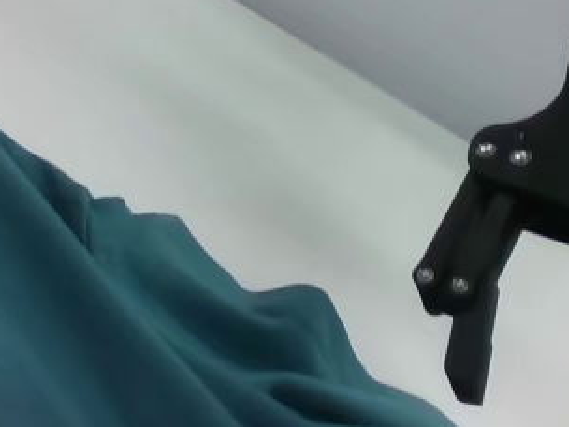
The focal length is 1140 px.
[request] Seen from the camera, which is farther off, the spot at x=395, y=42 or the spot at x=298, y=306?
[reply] The spot at x=395, y=42
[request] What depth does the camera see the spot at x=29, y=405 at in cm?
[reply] 36.4 cm
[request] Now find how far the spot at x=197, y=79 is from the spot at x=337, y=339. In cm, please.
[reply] 24.0 cm
